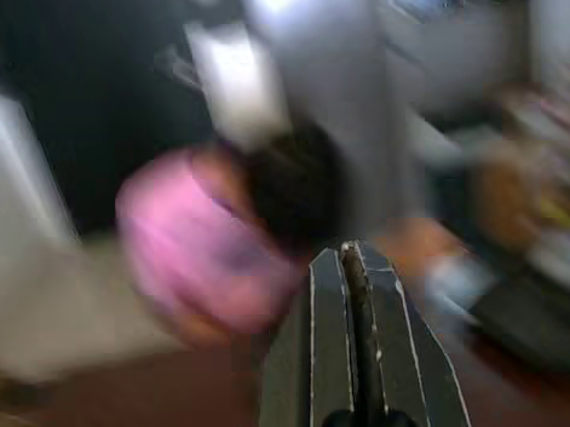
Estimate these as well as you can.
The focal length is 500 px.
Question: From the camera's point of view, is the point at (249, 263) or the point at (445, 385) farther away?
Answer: The point at (249, 263).

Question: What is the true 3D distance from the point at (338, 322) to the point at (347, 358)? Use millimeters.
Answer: About 8 mm.

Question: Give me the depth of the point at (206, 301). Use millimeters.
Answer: About 934 mm.

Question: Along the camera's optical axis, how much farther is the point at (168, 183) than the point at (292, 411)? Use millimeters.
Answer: About 853 mm.

